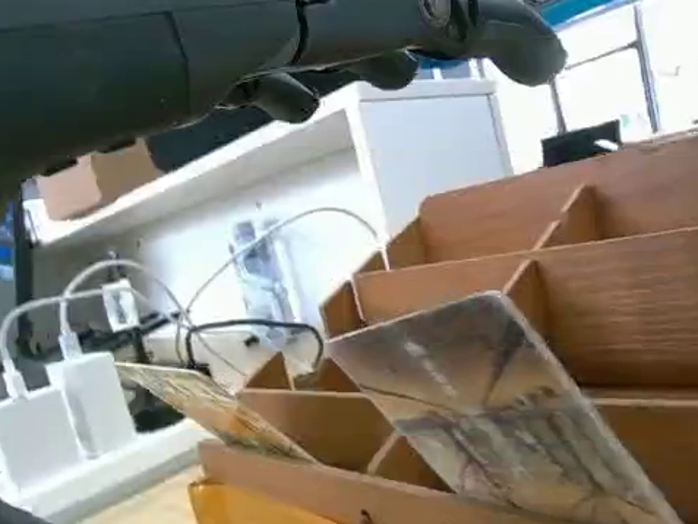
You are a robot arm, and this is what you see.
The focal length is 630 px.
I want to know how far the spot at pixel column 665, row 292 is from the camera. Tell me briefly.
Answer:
The camera is 19.5 cm from the spot at pixel column 665, row 292.
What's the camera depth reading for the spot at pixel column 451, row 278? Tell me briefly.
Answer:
The depth is 24.7 cm.
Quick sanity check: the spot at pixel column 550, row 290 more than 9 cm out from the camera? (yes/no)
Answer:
Yes.
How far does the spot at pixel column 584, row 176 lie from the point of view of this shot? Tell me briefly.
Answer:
That's 24.9 cm.
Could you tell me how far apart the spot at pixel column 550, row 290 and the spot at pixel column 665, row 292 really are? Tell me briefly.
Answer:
That's roughly 4.0 cm.
